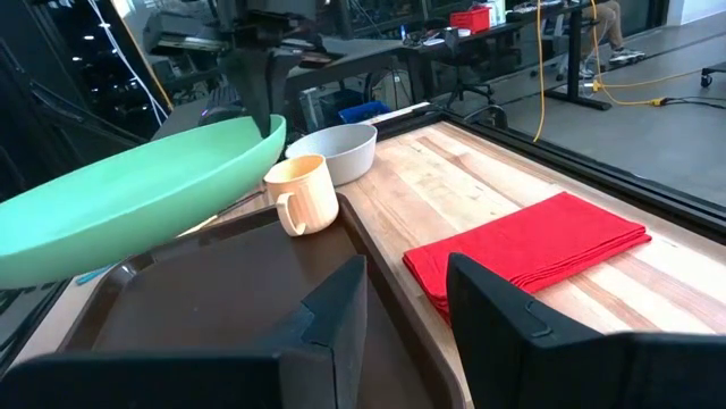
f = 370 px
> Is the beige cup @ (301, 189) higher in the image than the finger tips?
Yes.
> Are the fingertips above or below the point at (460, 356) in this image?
In the image, the fingertips are above the point at (460, 356).
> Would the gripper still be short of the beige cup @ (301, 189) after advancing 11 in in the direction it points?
yes
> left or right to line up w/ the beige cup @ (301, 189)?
Left!
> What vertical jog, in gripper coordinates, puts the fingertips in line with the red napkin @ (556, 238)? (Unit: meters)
The gripper's vertical error to the red napkin @ (556, 238), expressed in its own frame, is 0.111 m down.
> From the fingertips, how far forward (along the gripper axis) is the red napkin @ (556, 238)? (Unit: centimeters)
Looks like 25.2 cm.
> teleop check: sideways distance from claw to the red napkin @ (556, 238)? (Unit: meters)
For the red napkin @ (556, 238): 0.184 m to the right.
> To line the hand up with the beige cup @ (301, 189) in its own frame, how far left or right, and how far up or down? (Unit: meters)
In the gripper frame, pointing the fingers straight at the beige cup @ (301, 189) calls for a shift of 0.100 m to the left and 0.090 m down.
